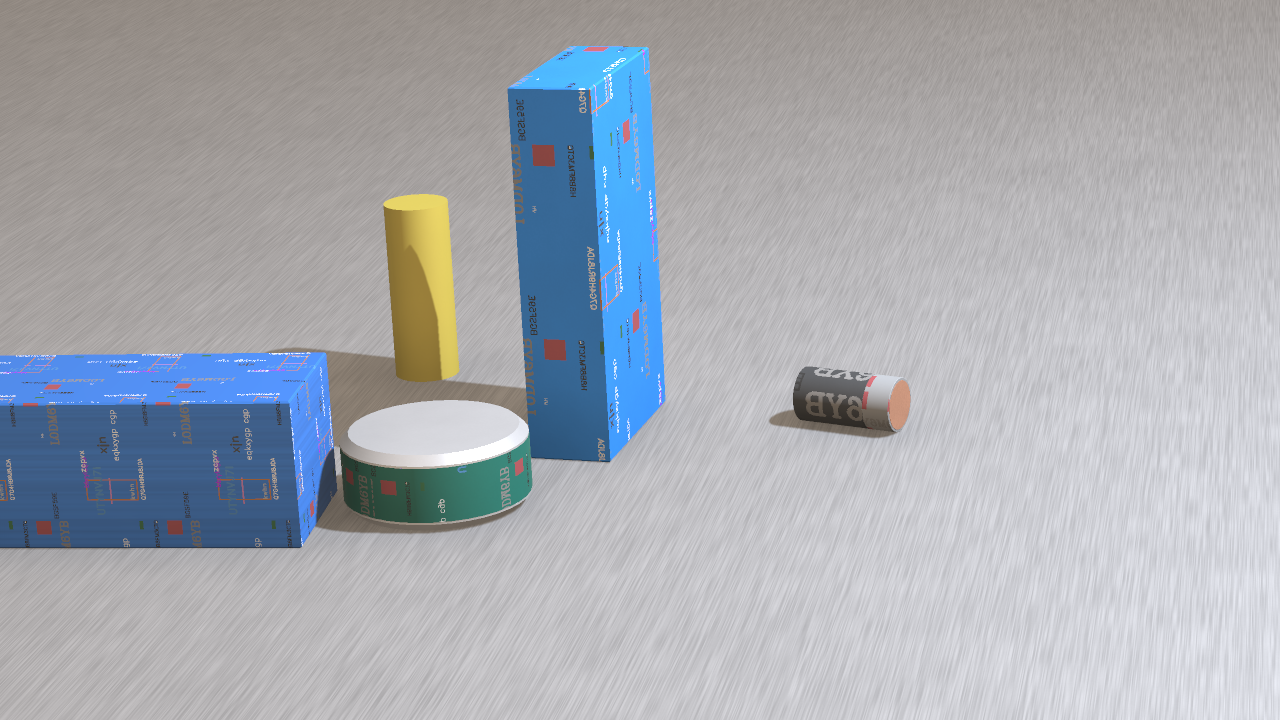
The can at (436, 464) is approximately 0.08 metres in width.
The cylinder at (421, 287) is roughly 0.03 metres across.
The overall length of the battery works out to 0.06 metres.
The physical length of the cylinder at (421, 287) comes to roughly 0.10 metres.
